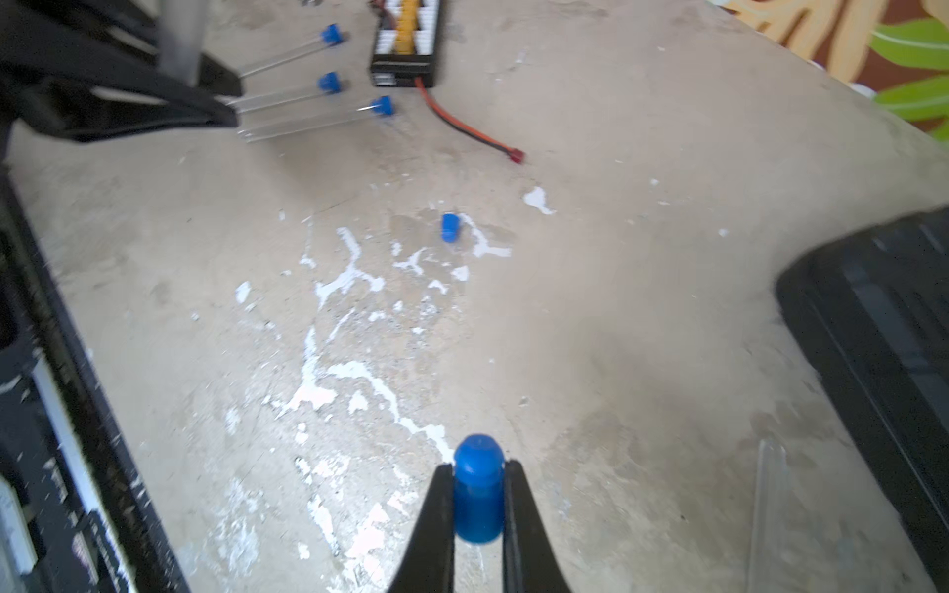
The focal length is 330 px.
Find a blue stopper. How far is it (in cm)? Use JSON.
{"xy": [478, 492], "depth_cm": 8.4}
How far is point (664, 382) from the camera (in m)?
0.255
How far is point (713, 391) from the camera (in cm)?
25.2
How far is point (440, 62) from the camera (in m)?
0.366
